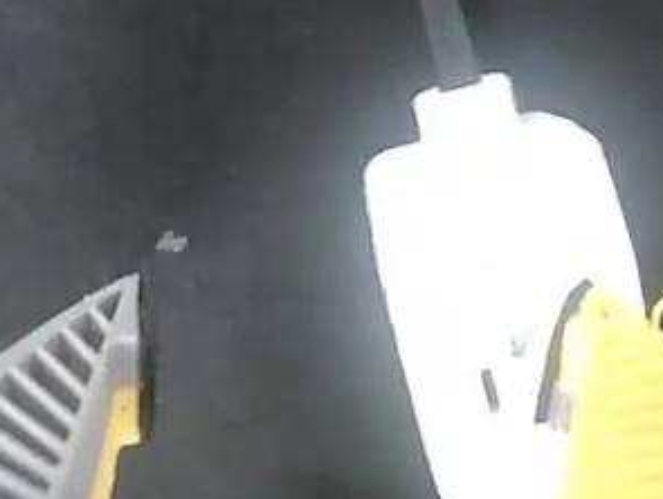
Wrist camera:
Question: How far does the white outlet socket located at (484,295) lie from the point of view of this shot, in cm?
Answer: 14.3 cm.

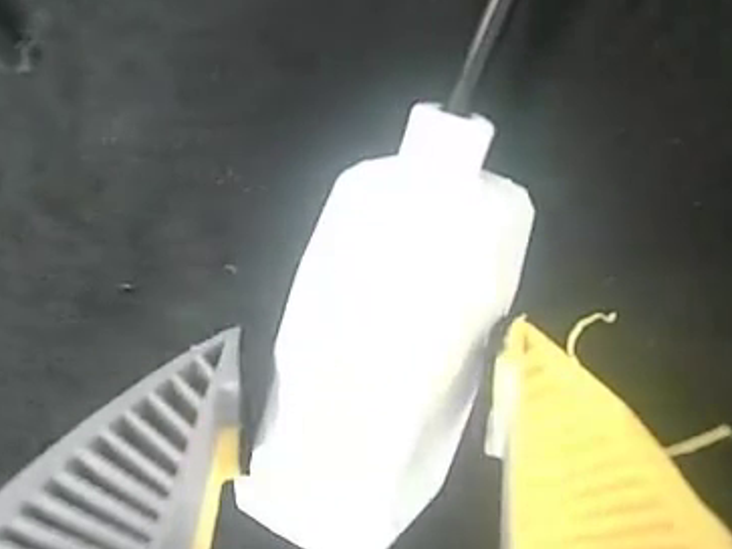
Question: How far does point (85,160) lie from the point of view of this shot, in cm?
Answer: 12.5 cm.

